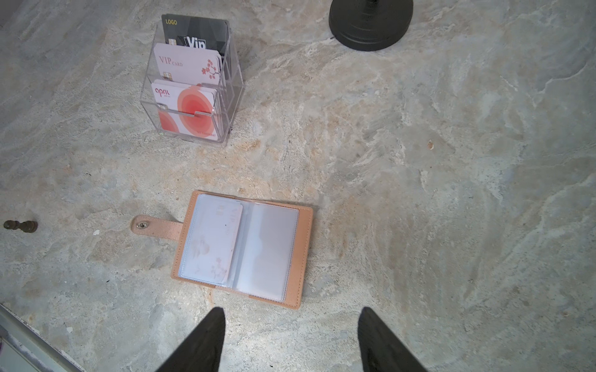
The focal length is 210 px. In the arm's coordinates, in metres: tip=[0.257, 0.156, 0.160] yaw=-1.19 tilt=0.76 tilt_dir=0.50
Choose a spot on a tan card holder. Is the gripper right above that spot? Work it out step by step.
Tan card holder: pixel (249, 260)
Going straight down, the gripper lands at: (303, 286)
Gap right in the image ≈ -0.064 m
Gap up in the image ≈ 0.026 m
Image right, in the arm's axes = (cos(yaw), sin(yaw)) = (cos(-1.19), sin(-1.19)) = (0.372, -0.928)
Image up, in the arm's axes = (-sin(yaw), cos(yaw)) = (0.928, 0.372)
Move = gap right × image right + gap up × image up = -0.064 × (0.372, -0.928) + 0.026 × (0.928, 0.372) = (0.000, 0.069) m
Goal = tip + move = (0.257, 0.156) + (0.000, 0.069) = (0.257, 0.225) m
Length of the move = √(0.000² + 0.069²) = 0.069 m
Lined up (within 0.02 m)? 0.069 ≥ 0.02, so no
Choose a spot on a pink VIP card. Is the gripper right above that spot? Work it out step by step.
Pink VIP card: pixel (187, 65)
Going straight down, the gripper lands at: (303, 286)
Gap right in the image ≈ -0.139 m
Gap up in the image ≈ 0.240 m
Image right, in the arm's axes = (cos(yaw), sin(yaw)) = (cos(-1.19), sin(-1.19)) = (0.372, -0.928)
Image up, in the arm's axes = (-sin(yaw), cos(yaw)) = (0.928, 0.372)
Move = gap right × image right + gap up × image up = -0.139 × (0.372, -0.928) + 0.240 × (0.928, 0.372) = (0.171, 0.218) m
Goal = tip + move = (0.257, 0.156) + (0.171, 0.218) = (0.428, 0.374) m
Length of the move = √(0.171² + 0.218²) = 0.277 m
Lined up (within 0.02 m)? 0.277 ≥ 0.02, so no
